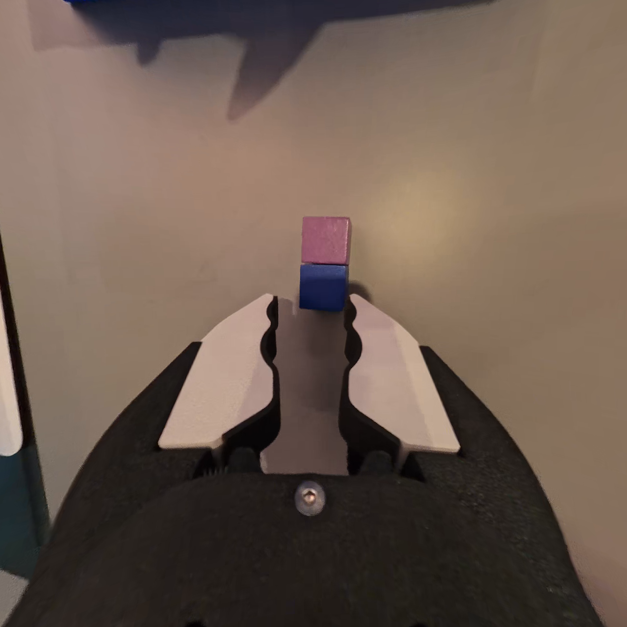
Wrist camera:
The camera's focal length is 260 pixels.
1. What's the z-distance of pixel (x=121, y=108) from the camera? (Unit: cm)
Its depth is about 17.9 centimeters.
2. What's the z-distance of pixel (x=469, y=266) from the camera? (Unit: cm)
Its depth is about 15.0 centimeters.
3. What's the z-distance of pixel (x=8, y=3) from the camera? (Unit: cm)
Its depth is about 18.4 centimeters.
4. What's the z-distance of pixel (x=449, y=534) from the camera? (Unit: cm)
Its depth is about 4.5 centimeters.
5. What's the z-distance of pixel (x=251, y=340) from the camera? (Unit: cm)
Its depth is about 9.4 centimeters.
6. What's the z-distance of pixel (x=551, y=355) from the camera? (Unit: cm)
Its depth is about 14.8 centimeters.
